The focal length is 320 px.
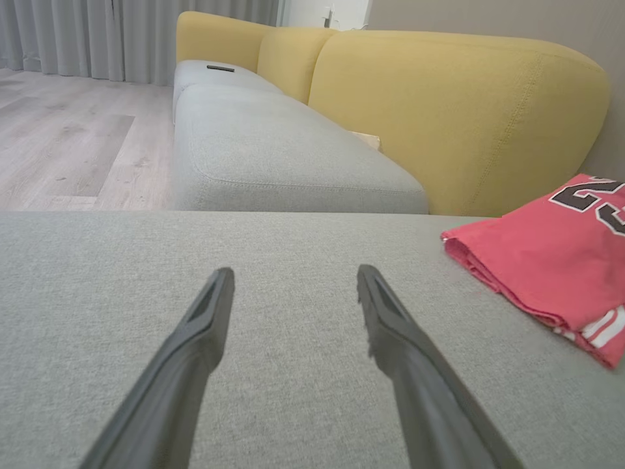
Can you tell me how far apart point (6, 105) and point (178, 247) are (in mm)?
2352

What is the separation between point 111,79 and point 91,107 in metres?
1.258

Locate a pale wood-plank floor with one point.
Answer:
[8, 143]

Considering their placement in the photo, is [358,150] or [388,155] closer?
[358,150]

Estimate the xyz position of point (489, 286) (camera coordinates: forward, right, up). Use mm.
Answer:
(333, 181, -53)

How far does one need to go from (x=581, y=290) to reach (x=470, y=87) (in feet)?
1.881

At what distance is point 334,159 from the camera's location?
721mm

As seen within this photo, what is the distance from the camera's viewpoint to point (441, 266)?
34.9 cm

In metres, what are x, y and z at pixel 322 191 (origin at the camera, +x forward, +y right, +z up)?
(0.639, 0.019, 0.086)

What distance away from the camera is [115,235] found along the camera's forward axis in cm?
29.5

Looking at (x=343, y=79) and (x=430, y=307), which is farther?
(x=343, y=79)

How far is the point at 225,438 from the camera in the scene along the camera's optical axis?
157mm

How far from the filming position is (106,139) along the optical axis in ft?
5.122

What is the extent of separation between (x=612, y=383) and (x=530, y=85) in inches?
23.10

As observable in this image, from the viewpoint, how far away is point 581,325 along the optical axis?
0.278 m

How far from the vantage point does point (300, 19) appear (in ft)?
8.474

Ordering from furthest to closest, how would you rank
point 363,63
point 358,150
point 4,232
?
point 363,63
point 358,150
point 4,232

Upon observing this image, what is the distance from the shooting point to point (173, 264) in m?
0.266
